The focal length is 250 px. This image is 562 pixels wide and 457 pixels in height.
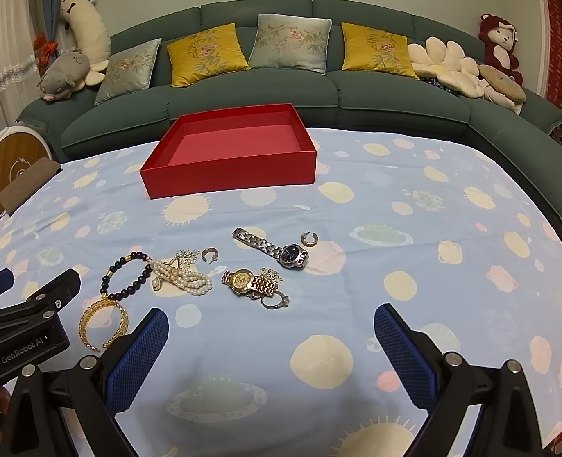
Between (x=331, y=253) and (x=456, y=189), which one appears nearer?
(x=331, y=253)

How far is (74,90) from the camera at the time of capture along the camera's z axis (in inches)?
36.76

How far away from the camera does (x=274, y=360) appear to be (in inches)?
6.81

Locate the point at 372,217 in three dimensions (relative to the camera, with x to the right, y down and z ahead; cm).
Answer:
(10.9, -1.3, 28.8)

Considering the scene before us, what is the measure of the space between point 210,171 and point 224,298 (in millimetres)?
172

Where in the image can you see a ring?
(275, 301)

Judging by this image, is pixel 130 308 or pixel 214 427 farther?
pixel 130 308

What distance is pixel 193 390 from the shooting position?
0.500 feet

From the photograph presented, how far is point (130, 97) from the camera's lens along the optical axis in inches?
39.77

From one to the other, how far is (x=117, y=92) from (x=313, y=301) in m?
1.561

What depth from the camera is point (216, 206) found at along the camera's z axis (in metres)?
0.312

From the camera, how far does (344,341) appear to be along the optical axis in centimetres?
18.2

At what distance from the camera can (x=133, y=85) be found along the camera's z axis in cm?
107.3

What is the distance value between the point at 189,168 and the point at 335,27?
1.448 m

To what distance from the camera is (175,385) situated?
6.07 inches

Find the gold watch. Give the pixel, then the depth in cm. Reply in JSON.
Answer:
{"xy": [246, 281], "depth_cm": 21.5}

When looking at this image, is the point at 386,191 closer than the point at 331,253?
No

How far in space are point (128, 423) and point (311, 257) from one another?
0.746 feet

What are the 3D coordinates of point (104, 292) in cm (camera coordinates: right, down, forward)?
(-18.8, 6.7, 21.5)
